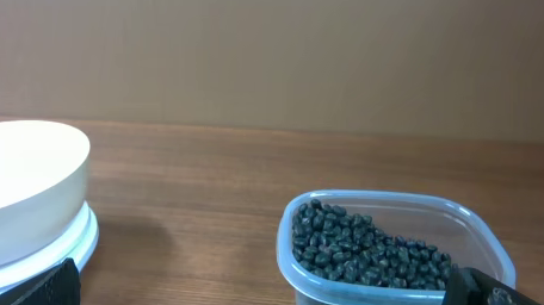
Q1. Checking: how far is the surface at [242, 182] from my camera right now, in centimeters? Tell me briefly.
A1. The surface at [242, 182] is at a depth of 48.7 centimeters.

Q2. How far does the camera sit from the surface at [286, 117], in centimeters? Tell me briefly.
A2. The estimated depth of the surface at [286, 117] from the camera is 63.0 centimeters.

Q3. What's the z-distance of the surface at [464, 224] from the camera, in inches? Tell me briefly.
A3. The estimated depth of the surface at [464, 224] from the camera is 12.4 inches.

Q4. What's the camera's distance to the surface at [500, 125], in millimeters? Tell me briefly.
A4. The distance between the lens and the surface at [500, 125] is 613 millimeters.

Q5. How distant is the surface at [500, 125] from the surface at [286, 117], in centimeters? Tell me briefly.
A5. Measured in 3D, the distance from the surface at [286, 117] to the surface at [500, 125] is 33.9 centimeters.

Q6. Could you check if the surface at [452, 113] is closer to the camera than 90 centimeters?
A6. Yes

